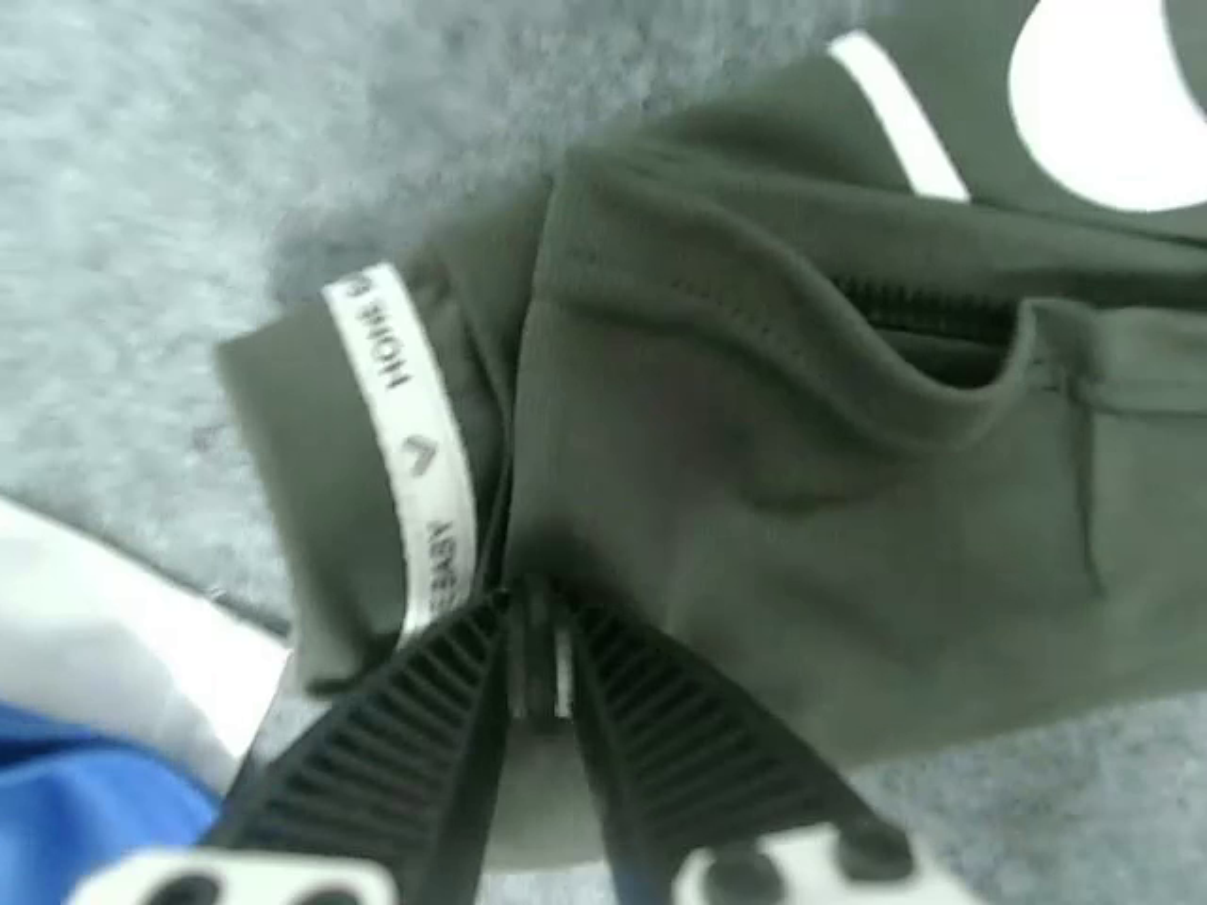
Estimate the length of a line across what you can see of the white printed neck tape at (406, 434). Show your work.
Real size ≈ 5.0 cm
Edge pixels: (371, 268), (446, 614)
Size in pixels = √((446 - 371)² + (614 - 268)²) = 354 px
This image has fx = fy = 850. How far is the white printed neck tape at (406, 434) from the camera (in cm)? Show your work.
Distance = focal length · real size / size in pixels = 850 · 5.0 / 354 = 12.0 cm
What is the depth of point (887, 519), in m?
0.13
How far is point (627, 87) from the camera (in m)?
0.13
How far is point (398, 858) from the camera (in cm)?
7.8
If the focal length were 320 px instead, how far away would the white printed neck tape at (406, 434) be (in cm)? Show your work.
Distance = focal length · real size / size in pixels = 320 · 5.0 / 354 = 4.5 cm
